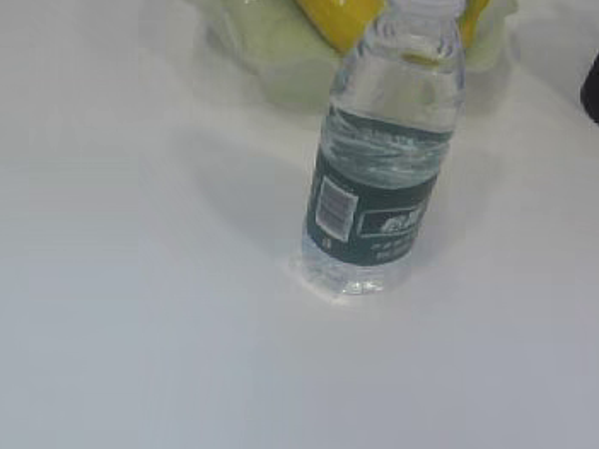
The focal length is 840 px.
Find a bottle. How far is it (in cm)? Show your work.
Location: (396, 91)
Endpoints: (330, 96), (451, 135)
Size in pixels = sqrt((451 - 330)**2 + (135 - 96)**2) = 127 px
Physical size ~ 5.7 cm
Distance = focal length * physical size / size in pixels = 840 * 5.7 / 127 = 37.7 cm
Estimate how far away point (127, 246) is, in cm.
45.8
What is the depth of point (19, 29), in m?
0.568
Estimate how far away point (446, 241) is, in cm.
48.3
